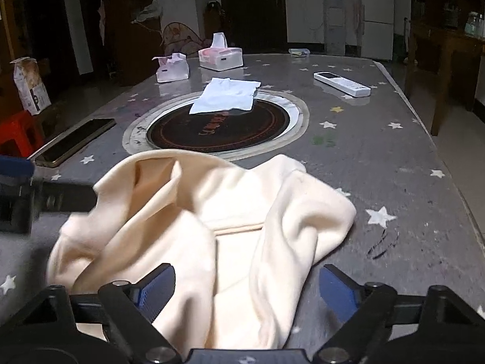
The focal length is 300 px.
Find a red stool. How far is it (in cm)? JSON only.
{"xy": [18, 136], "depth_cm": 147.7}
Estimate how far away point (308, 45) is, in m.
4.284
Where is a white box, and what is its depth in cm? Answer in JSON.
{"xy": [219, 58], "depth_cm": 75.0}
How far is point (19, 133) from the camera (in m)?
1.473
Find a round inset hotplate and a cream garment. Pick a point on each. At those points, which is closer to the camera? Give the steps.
Round inset hotplate: at (232, 130), depth ≈ 44.9 cm
Cream garment: at (241, 236), depth ≈ 25.2 cm
Compare the depths: 25.2 < 44.9
Closer to the camera: cream garment
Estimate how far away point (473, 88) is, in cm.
213.3
